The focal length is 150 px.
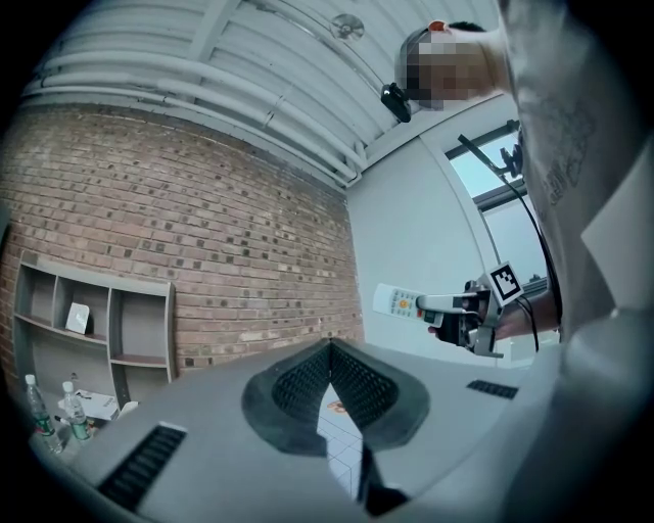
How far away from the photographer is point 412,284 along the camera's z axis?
3.804ft

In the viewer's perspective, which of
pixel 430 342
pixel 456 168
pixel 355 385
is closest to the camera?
pixel 355 385

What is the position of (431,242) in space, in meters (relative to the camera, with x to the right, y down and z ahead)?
(0.825, -0.151, 1.089)

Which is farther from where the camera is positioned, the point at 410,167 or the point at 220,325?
the point at 410,167

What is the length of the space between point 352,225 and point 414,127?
1.282 meters

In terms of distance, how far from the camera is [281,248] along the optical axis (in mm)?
1030

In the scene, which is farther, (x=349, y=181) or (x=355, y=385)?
(x=349, y=181)

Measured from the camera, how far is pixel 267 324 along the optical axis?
0.815 meters

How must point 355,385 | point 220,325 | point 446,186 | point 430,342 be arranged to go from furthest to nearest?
point 446,186
point 430,342
point 220,325
point 355,385

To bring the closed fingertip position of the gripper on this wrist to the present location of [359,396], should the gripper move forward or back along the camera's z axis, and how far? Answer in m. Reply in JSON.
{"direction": "back", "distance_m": 0.038}

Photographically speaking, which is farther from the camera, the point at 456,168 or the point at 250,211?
the point at 456,168

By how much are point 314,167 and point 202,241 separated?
53.09 inches

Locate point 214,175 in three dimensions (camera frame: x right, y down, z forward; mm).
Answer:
(-747, -571, 807)

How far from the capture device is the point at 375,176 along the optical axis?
1601mm

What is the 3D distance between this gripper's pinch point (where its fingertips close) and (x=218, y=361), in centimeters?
83.4

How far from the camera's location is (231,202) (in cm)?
85.7

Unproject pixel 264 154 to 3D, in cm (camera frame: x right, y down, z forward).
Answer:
(-55.7, -94.2, 114.8)

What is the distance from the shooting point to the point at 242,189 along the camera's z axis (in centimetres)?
93.4

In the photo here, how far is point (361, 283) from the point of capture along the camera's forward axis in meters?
1.521

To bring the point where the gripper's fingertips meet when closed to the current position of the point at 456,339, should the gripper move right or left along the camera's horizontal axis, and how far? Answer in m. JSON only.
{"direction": "right", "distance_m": 0.224}

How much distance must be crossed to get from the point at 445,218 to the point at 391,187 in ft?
2.089

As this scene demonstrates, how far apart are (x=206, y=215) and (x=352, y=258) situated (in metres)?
1.277

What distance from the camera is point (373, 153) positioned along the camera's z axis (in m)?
1.497

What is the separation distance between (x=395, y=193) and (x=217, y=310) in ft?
5.569

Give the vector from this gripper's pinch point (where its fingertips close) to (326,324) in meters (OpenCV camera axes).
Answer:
(-0.016, 0.416, 0.997)

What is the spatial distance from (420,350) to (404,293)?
1133mm

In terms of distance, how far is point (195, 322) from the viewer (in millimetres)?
572
